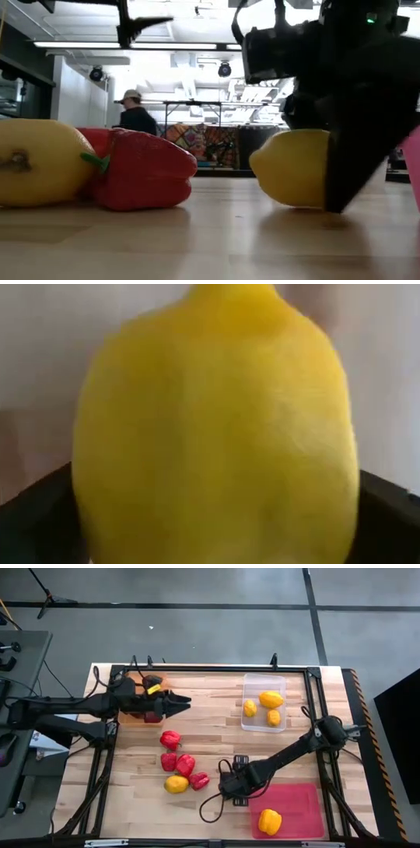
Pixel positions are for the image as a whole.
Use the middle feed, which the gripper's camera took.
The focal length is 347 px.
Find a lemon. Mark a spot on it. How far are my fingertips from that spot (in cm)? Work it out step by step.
Where the fingertips would meet: at (211, 465), depth ~ 10.9 cm
Lemon: at (216, 429), depth ~ 6.4 cm
Ahead = object depth - fingertip depth = 6.4 - 10.9 = -4.5 cm
Right of the fingertips ~ -0.3 cm
Down from the fingertips ~ -1.4 cm
Distance = sqrt(ahead**2 + right**2 + down**2) = sqrt((-4.5)**2 + (-0.3)**2 + (-1.4)**2) = 4.7 cm
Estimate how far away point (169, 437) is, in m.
0.07
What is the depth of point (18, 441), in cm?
11.5
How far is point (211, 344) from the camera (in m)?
0.07
